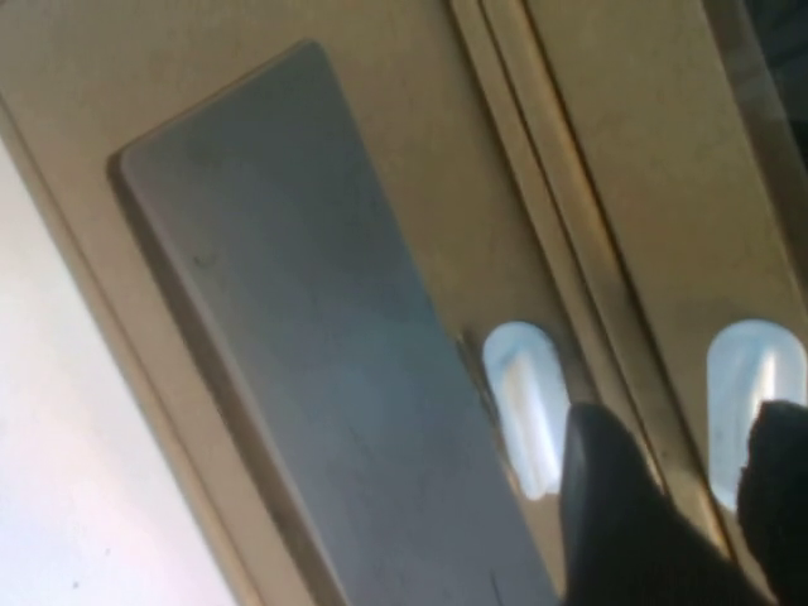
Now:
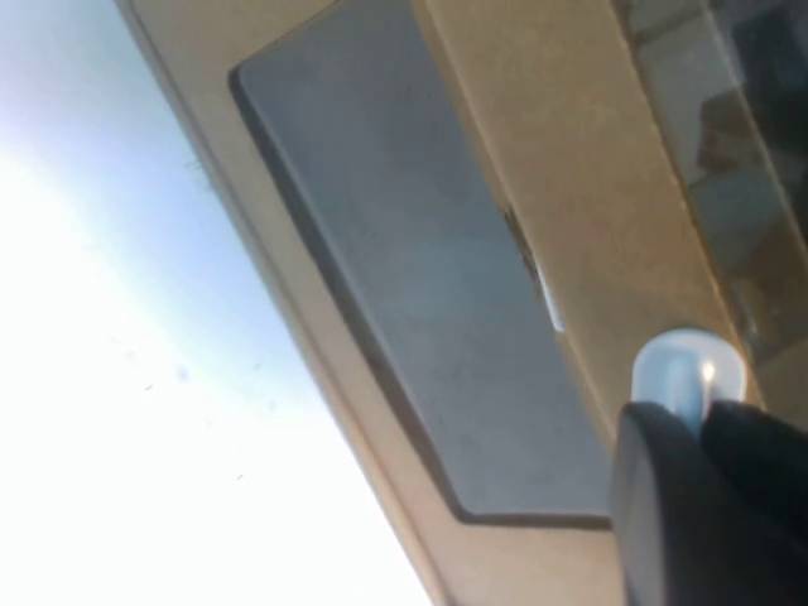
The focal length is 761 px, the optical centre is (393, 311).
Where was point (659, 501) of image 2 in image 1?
on the gripper
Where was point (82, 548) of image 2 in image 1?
out of view
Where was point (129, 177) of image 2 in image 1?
out of view
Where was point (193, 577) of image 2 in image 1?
out of view
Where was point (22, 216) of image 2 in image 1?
out of view
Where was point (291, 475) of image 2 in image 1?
out of view
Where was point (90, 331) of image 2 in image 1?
out of view
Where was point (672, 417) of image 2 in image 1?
on the gripper
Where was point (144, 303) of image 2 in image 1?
out of view
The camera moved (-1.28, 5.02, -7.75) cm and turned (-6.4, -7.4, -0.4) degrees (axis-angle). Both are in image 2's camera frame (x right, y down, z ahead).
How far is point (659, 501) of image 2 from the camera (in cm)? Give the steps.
Match in image 1: it moves with the camera, so can't triangulate
Estimated depth ≈ 8.5 cm
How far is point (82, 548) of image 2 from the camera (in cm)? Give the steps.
Match in image 1: out of view, so can't triangulate
Estimated depth ≈ 23.0 cm
